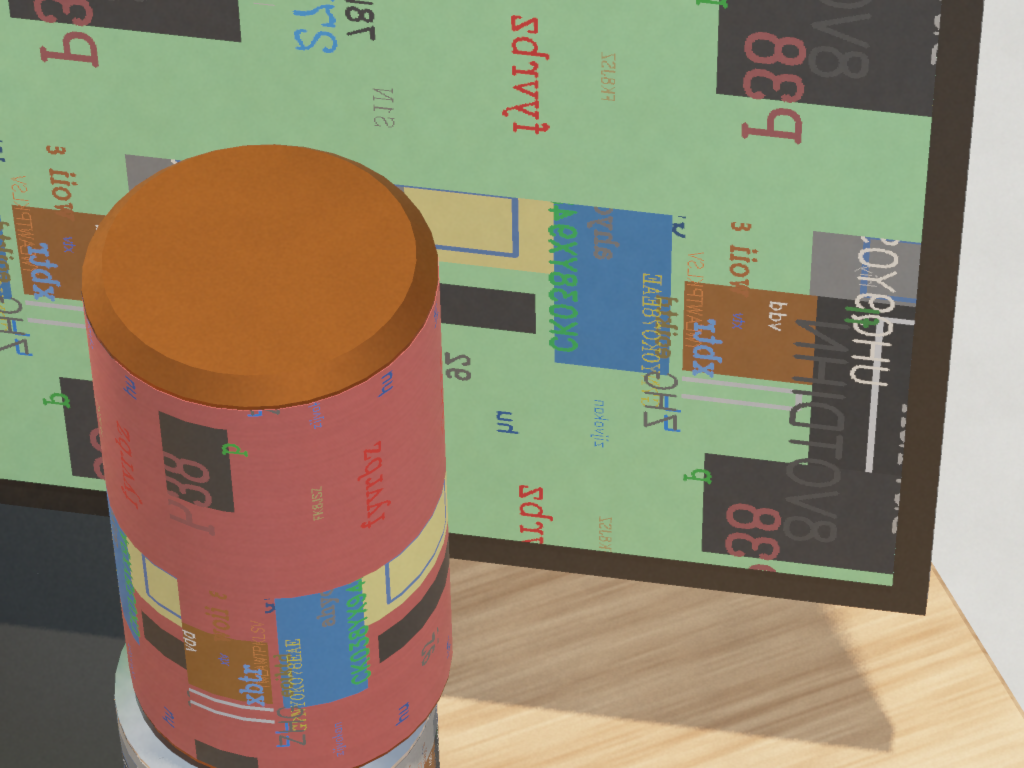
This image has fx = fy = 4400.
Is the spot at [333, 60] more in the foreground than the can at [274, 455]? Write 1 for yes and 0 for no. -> 0
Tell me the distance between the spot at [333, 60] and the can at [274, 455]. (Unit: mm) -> approx 212 mm
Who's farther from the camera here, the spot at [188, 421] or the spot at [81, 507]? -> That's the spot at [81, 507].
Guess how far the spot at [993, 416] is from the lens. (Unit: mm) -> The camera is 2397 mm from the spot at [993, 416].
